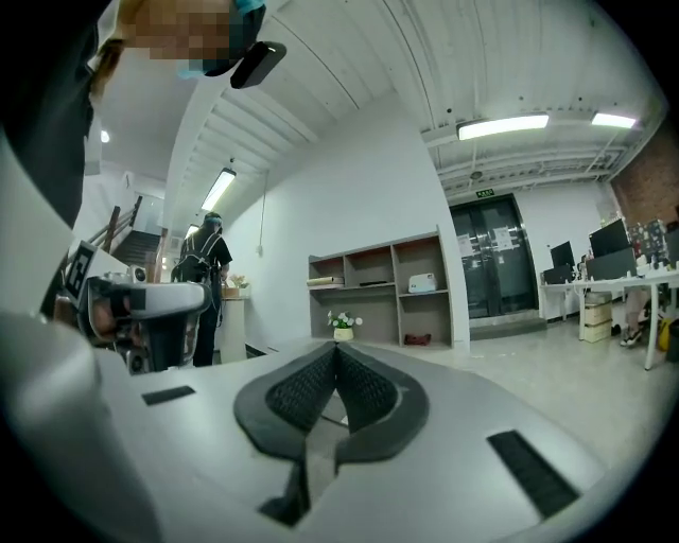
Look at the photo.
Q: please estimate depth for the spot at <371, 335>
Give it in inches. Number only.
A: 39.3
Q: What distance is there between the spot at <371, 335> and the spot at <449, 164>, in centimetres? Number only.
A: 289.3
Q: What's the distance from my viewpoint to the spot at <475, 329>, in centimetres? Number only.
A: 231.0
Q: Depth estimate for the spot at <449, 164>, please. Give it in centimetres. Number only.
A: 205.0
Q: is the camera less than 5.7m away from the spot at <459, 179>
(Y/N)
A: Y
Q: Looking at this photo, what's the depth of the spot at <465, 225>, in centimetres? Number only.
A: 284.5
